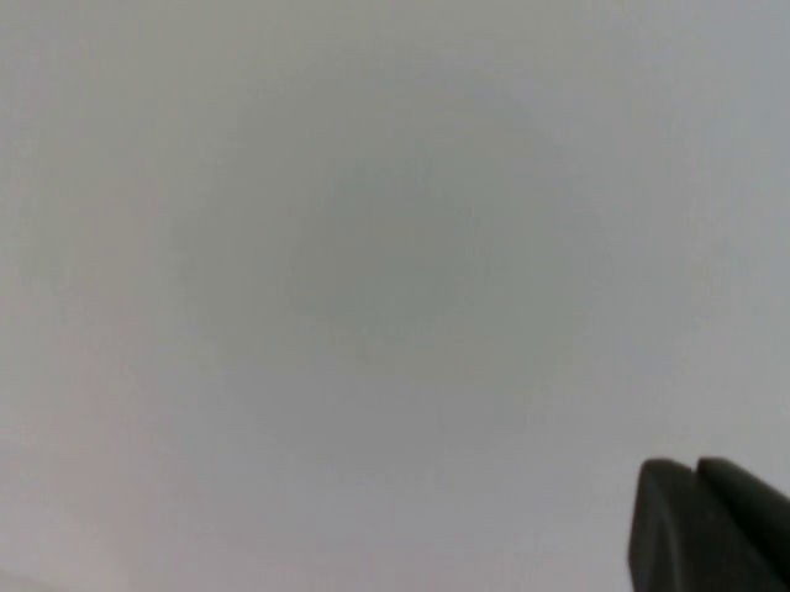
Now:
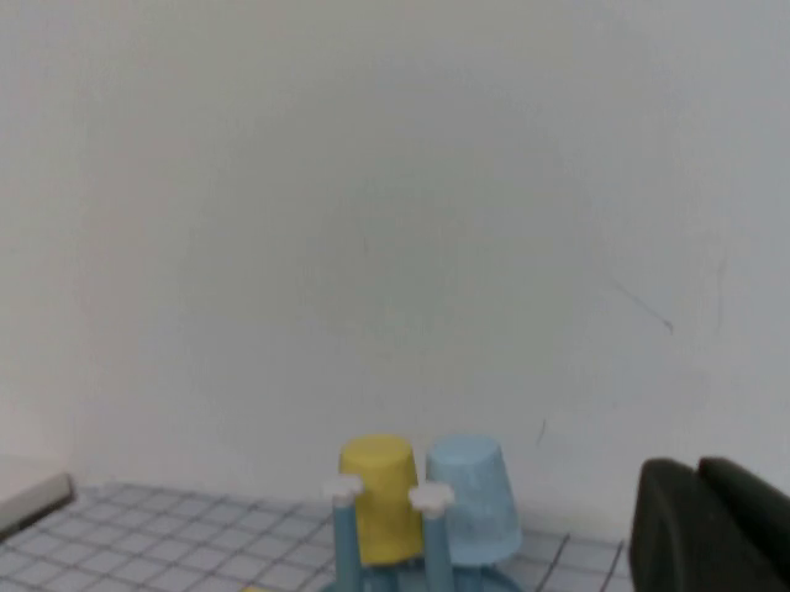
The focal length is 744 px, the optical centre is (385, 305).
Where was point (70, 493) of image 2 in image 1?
out of view
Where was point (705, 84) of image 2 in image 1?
out of view
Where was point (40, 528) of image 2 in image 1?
out of view
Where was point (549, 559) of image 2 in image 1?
out of view
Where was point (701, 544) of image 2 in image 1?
on the gripper
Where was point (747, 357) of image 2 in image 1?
out of view
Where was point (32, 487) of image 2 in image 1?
out of view
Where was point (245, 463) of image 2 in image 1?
out of view
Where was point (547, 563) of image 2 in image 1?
out of view
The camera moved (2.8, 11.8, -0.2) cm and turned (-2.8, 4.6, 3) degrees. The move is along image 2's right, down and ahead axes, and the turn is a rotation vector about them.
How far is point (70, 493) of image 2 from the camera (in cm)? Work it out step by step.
Match in image 1: out of view, so can't triangulate
Estimated depth ≈ 81.5 cm
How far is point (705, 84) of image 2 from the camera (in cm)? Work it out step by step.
Match in image 1: out of view, so can't triangulate
Estimated depth ≈ 49.2 cm
